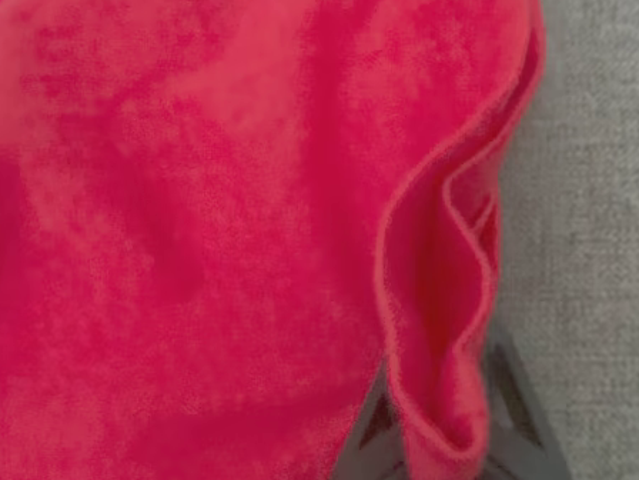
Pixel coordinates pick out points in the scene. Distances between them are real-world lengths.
[INFO] dist point (214, 417) to point (70, 393): 0.9 in
[INFO] dist point (247, 379) to point (344, 392): 0.6 in
[INFO] dist point (281, 459) to point (295, 122): 1.9 in
[INFO] point (281, 459) camera range: 3.9 in
[INFO] depth at point (70, 393): 4.3 in
[INFO] viewer distance to point (214, 417): 4.0 in
[INFO] point (247, 379) distance from viewpoint: 4.0 in
